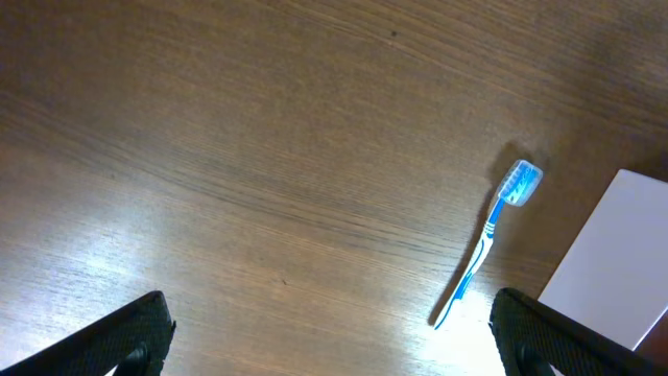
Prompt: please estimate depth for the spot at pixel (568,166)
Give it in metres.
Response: 0.286 m

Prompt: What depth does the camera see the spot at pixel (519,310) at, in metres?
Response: 0.082 m

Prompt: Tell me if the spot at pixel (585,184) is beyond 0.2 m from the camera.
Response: yes

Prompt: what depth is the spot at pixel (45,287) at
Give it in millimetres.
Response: 339 mm

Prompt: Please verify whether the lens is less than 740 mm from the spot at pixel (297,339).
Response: yes

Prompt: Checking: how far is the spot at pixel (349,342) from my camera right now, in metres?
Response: 0.352 m

